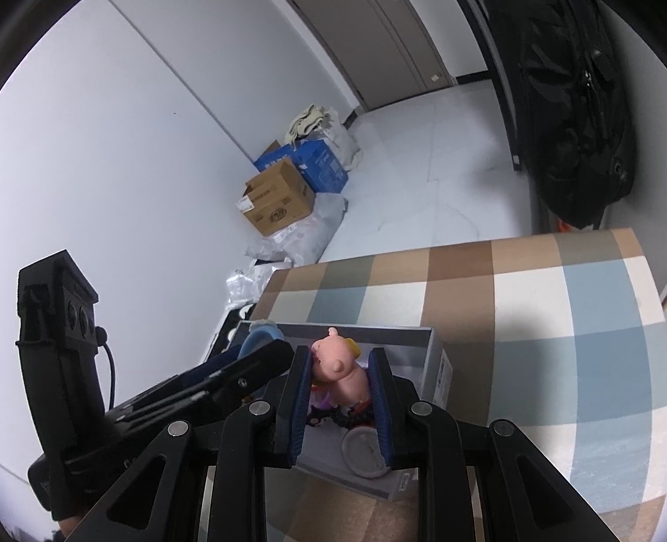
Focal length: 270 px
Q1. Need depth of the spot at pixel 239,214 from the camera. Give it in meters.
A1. About 1.175 m.

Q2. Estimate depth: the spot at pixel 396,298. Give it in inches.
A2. Roughly 9.8 in from the viewpoint.

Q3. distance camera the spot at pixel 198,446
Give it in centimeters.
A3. Approximately 6.2 cm.

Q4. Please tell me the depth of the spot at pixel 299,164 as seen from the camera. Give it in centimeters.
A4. 117.5 cm or so.

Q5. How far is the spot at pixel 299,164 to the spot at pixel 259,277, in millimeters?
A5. Around 538 mm, point to point.

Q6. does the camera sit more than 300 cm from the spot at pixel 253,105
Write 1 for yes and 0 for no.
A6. 0

